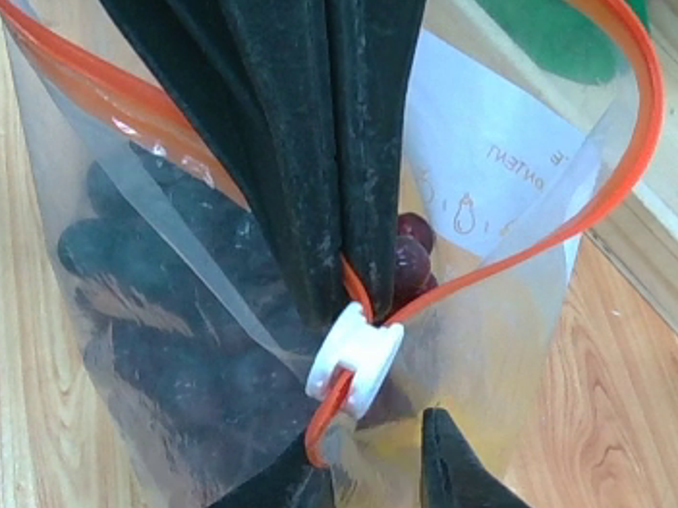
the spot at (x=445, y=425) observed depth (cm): 13.0
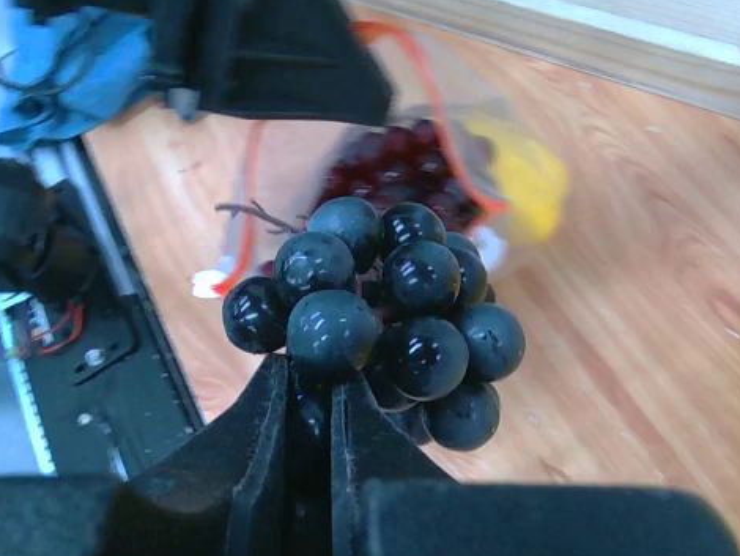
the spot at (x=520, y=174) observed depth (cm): 39.5
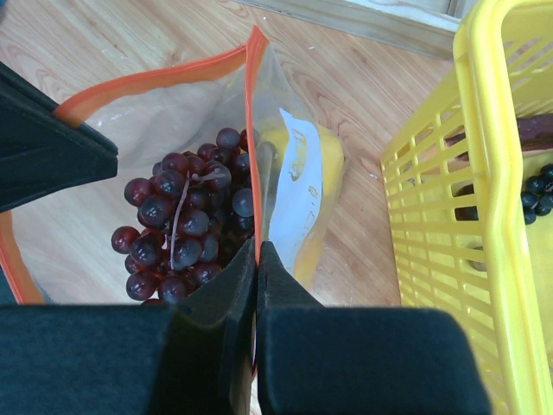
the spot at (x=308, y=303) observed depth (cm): 8.1
